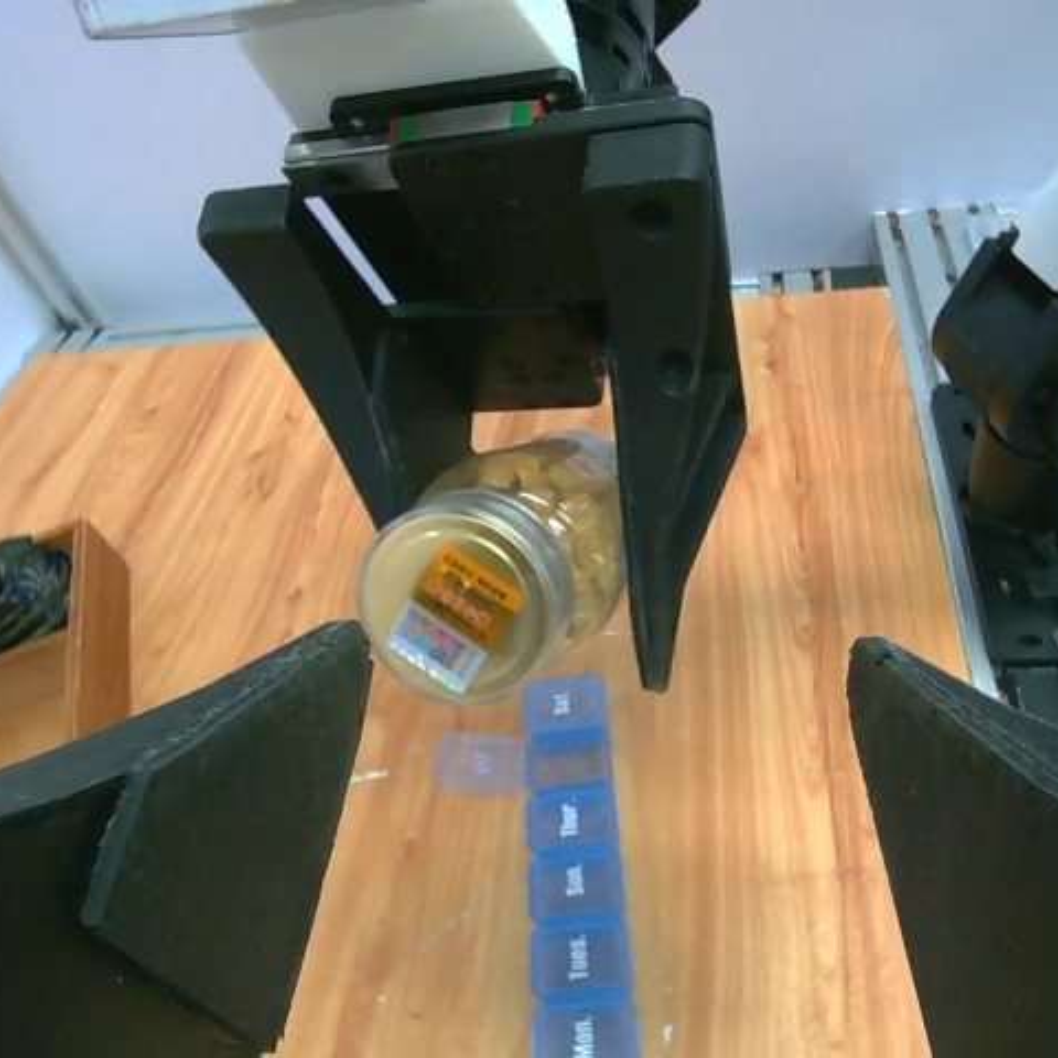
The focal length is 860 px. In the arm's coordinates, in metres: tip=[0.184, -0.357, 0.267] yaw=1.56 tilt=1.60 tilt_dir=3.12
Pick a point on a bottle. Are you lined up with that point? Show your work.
Bottle: at (499, 574)
Going straight down, the gripper lands at: (721, 1012)
Gap right in the picture ≈ -0.016 m
Gap up in the picture ≈ 0.014 m
Picture right, in the arm's axes = (cos(yaw), sin(yaw)) = (cos(1.56), sin(1.56)) = (0.011, 1.000)
Picture up, in the arm's axes = (-sin(yaw), cos(yaw)) = (-1.000, 0.011)
Move = gap right * picture right + gap up * picture up = -0.016 * (0.011, 1.000) + 0.014 * (-1.000, 0.011) = (-0.014, -0.016) m
Goal = tip + move = (0.184, -0.357) + (-0.014, -0.016) = (0.170, -0.373) m
Distance to move = sqrt((-0.014)^2 + (-0.016)^2) = 0.021 m
Lined up (within 0.02 m)? 0.021 >= 0.02, so no
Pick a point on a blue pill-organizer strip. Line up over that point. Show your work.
Blue pill-organizer strip: at (580, 953)
Going straight down, the gripper lands at: (721, 1012)
Gap right in the picture ≈ -0.051 m
Gap up in the picture ≈ 0.016 m
Picture right, in the arm's axes = (cos(yaw), sin(yaw)) = (cos(1.56), sin(1.56)) = (0.011, 1.000)
Picture up, in the arm's axes = (-sin(yaw), cos(yaw)) = (-1.000, 0.011)
Move = gap right * picture right + gap up * picture up = -0.051 * (0.011, 1.000) + 0.016 * (-1.000, 0.011) = (-0.017, -0.051) m
Goal = tip + move = (0.184, -0.357) + (-0.017, -0.051) = (0.167, -0.408) m
Distance to move = sqrt((-0.017)^2 + (-0.051)^2) = 0.054 m
Lined up before moving (within 0.02 m)? 0.054 >= 0.02, so no
